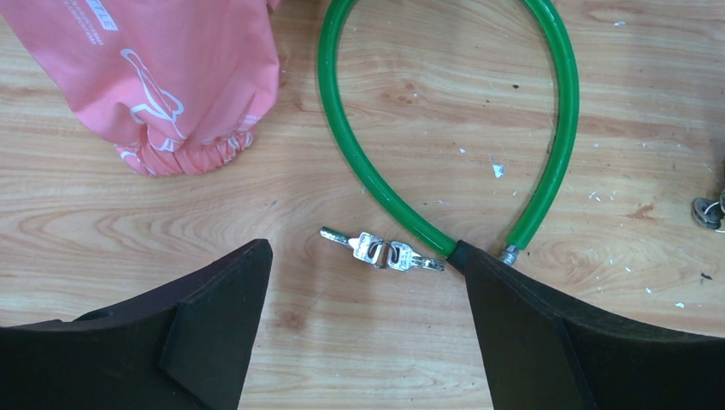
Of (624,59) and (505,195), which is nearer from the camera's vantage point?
(505,195)

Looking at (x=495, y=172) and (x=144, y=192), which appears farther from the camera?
(x=495, y=172)

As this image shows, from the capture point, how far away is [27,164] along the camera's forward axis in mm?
225

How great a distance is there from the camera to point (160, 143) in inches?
7.63

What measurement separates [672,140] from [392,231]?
22.9 centimetres

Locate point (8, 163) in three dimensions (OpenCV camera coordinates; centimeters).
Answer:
(-22.1, -2.8, 22.4)

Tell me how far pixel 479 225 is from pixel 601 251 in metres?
0.093

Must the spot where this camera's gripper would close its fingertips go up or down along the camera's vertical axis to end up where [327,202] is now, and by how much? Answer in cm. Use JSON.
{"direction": "up", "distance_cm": 2.2}

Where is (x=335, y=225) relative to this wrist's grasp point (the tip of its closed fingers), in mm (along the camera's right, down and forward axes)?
(-21, -8, 93)

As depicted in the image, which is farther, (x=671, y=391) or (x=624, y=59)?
(x=624, y=59)

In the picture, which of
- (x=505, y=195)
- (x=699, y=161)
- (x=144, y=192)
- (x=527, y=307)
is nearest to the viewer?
(x=527, y=307)

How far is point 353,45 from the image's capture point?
10.18 inches

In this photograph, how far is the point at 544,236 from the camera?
0.258 meters

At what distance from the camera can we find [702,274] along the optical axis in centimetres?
26.9

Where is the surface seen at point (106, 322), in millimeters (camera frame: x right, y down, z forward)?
(-48, 21, 67)

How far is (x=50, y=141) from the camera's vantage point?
0.749ft

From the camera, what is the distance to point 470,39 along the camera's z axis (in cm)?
26.9

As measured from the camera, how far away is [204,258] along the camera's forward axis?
231mm

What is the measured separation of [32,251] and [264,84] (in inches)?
6.90

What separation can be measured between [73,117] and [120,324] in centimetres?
23.2

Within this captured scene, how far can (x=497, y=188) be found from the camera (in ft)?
0.848

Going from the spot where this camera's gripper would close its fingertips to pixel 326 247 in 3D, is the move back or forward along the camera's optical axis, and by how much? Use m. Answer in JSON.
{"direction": "forward", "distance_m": 0.091}

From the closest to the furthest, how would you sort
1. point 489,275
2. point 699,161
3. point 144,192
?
point 489,275
point 144,192
point 699,161

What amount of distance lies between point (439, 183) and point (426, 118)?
0.153 feet

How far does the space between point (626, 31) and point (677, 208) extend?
0.469 feet

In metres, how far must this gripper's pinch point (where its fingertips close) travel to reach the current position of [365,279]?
0.096

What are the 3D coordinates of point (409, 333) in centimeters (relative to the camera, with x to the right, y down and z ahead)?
(2.6, 8.1, 24.0)
